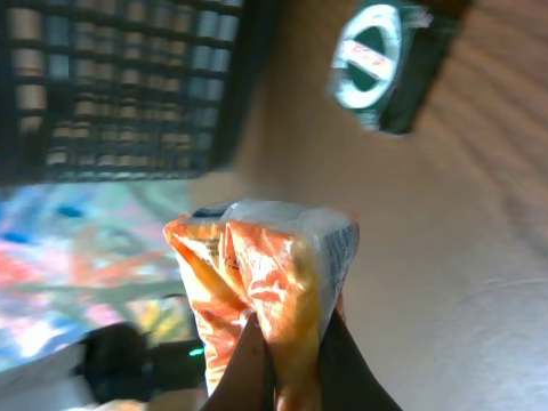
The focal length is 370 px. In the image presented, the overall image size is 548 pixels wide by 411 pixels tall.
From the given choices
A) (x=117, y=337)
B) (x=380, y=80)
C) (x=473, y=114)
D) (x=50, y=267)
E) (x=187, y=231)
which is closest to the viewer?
(x=187, y=231)

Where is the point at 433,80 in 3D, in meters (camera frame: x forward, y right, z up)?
(0.186, 0.082, 0.064)

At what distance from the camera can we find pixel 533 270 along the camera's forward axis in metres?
0.14

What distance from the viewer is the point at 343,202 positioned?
10.19 inches

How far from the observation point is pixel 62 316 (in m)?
1.17

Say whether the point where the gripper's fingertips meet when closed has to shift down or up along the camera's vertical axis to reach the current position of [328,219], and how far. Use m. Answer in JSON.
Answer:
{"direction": "up", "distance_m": 0.031}

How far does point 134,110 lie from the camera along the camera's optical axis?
0.42 meters

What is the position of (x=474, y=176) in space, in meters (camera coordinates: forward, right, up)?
(0.161, 0.089, 0.013)

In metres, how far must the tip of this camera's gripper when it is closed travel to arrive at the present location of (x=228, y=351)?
0.02

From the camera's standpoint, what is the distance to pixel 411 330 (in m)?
0.19

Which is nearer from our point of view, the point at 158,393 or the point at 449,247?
the point at 449,247

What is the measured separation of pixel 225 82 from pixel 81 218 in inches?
29.44

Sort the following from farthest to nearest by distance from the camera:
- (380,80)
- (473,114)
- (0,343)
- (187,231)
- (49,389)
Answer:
(0,343), (49,389), (380,80), (473,114), (187,231)

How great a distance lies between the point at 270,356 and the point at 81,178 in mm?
451

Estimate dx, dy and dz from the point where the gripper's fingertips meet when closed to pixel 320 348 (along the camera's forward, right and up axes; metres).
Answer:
(-0.021, 0.007, 0.006)

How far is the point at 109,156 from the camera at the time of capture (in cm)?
45.0

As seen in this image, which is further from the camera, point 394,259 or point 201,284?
point 394,259

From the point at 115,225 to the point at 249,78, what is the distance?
0.75 metres

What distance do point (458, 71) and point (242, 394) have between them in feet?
0.57

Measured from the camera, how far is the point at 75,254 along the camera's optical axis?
1057mm

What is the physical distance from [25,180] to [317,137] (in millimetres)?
347

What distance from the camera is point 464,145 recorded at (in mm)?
167

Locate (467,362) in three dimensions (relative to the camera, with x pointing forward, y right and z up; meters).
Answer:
(0.159, 0.085, -0.069)

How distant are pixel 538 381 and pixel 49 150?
0.47m

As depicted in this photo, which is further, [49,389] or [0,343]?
[0,343]

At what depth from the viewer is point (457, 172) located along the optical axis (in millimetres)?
170

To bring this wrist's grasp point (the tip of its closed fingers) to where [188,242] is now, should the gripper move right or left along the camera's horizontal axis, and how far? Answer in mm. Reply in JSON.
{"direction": "left", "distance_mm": 27}
